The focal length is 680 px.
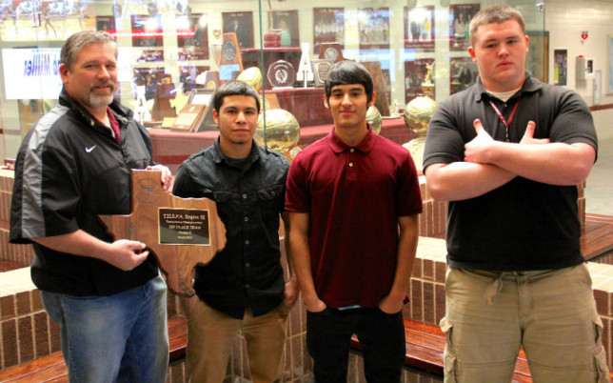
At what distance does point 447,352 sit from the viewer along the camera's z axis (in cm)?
203

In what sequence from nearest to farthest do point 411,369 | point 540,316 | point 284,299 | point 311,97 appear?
1. point 540,316
2. point 284,299
3. point 411,369
4. point 311,97

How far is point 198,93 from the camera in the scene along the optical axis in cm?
378

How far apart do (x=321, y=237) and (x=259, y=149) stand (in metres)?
0.38

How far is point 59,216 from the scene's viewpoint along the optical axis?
1840mm

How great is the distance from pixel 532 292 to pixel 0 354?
6.92 ft

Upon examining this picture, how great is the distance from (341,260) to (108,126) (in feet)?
2.65

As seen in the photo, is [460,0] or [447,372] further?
[460,0]

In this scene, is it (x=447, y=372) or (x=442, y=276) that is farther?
(x=442, y=276)

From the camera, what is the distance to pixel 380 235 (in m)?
2.10

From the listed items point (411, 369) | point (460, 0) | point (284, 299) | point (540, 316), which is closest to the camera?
point (540, 316)

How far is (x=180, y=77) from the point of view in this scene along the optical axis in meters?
3.99

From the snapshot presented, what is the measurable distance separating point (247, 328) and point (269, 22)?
194 cm

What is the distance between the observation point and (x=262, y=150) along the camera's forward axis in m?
2.29

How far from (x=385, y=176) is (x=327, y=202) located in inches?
7.5

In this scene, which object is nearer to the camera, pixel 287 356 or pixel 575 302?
pixel 575 302

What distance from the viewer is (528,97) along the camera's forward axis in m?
1.95

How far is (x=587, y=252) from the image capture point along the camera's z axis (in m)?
4.25

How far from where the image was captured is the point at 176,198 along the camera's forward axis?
2.08 meters

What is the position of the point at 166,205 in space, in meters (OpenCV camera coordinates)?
(-0.42, 0.04, 2.07)

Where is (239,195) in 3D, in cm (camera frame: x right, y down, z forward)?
(-21, 1, 219)

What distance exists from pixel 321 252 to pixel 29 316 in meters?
1.46

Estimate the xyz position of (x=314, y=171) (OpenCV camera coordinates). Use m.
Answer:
(0.02, -0.06, 2.10)
